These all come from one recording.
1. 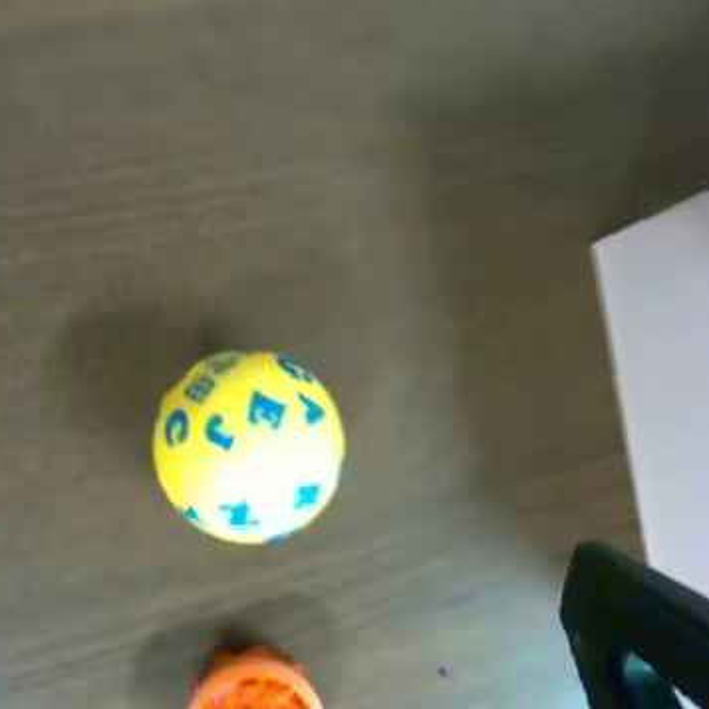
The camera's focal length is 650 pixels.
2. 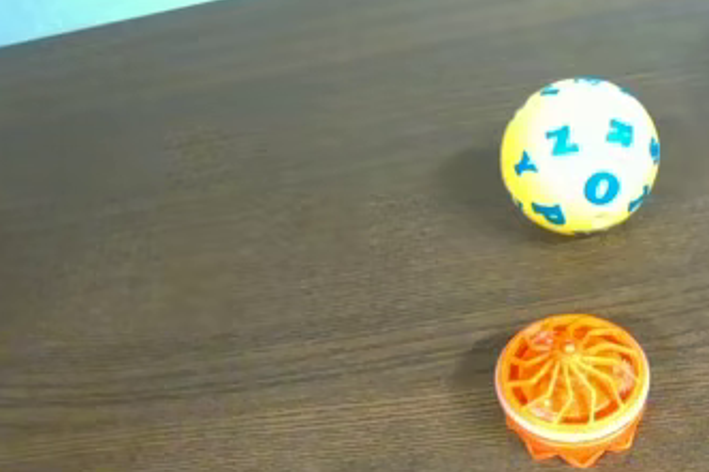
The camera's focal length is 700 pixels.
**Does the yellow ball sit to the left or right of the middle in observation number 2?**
Right.

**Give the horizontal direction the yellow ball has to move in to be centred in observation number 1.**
Right.

